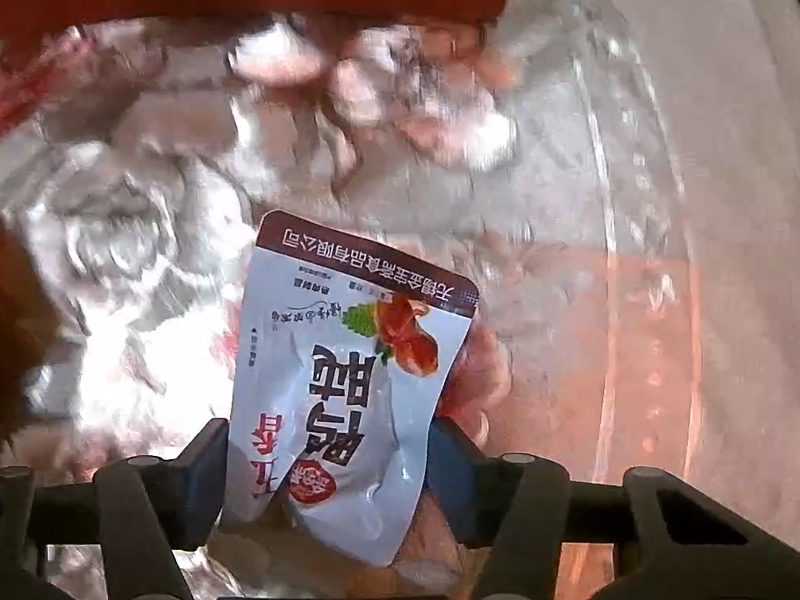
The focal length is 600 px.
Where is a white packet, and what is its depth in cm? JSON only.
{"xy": [351, 330], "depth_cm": 13.9}
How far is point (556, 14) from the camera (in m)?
0.228
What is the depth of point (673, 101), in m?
0.206
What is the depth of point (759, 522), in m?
0.143
